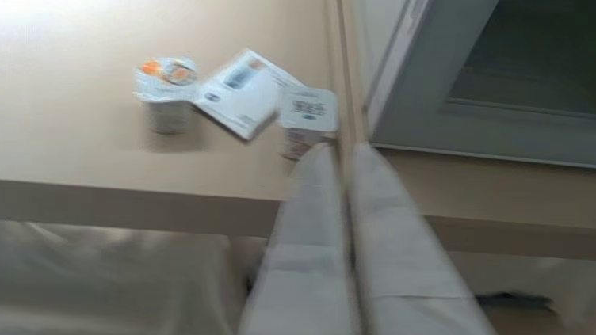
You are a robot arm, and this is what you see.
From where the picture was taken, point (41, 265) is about 86 cm away.
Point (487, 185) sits 61 cm from the camera.
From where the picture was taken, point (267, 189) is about 55 cm away.
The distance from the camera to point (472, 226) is 59 cm.
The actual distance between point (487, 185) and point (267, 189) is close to 26 cm.
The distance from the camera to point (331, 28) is 70 cm.
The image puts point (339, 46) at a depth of 68 cm.
